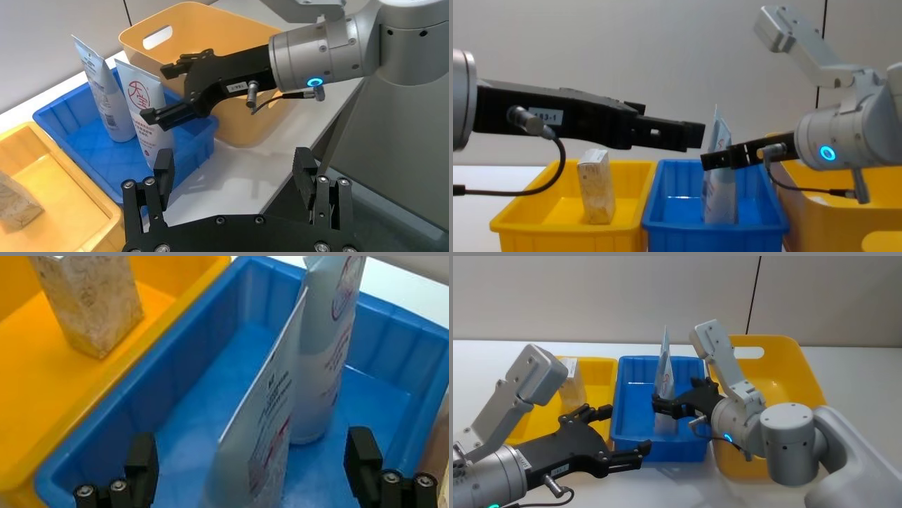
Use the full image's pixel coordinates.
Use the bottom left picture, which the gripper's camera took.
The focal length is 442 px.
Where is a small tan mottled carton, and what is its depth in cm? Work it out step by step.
Location: (86, 277)
Edge pixels: (49, 300), (130, 263)
Size in the image = sqrt((130 - 49)^2 + (300 - 263)^2) = 89 px
Physical size: about 6.6 cm
Depth = focal length * physical size / size in the image = 442 * 6.6 / 89 = 32.8 cm
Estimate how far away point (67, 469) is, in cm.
23.9
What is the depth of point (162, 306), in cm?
39.6
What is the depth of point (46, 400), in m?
0.338
